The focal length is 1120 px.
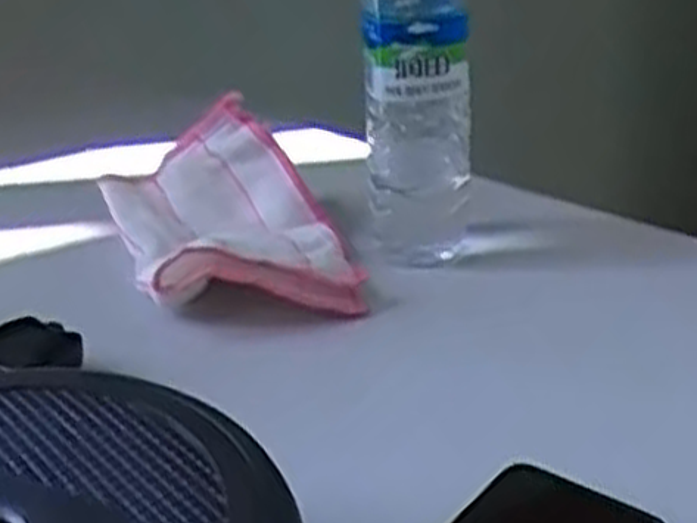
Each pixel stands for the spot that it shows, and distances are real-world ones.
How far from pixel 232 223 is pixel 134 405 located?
31.5cm

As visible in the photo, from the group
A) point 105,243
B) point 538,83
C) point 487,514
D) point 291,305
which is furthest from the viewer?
point 538,83

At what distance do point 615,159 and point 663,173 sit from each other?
7.5cm

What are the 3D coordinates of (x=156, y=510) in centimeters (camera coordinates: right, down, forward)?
(-6.2, 8.0, 35.8)

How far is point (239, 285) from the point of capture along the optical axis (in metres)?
0.612

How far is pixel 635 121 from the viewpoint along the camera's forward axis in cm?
166.4

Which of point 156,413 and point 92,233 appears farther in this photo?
point 92,233

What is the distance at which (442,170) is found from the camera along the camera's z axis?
673mm

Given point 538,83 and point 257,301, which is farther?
point 538,83

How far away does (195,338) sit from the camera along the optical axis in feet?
2.059

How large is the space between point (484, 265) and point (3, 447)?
13.65 inches

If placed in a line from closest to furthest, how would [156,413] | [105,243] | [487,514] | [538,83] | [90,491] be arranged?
[90,491] → [156,413] → [487,514] → [105,243] → [538,83]

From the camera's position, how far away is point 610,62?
1623 mm

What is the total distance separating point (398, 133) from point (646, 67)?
3.565ft

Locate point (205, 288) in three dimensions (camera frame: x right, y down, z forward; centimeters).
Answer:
(-8.0, 1.5, 62.2)

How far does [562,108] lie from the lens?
1.648 metres

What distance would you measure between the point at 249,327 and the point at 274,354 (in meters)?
0.021

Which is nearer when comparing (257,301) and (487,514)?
(487,514)

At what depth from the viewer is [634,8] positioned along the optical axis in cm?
160.5

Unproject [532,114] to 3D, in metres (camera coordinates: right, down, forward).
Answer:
(0.269, -0.216, 1.653)

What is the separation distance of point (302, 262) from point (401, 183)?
8.2cm

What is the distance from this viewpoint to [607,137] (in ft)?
5.451

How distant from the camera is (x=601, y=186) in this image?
1.671 metres
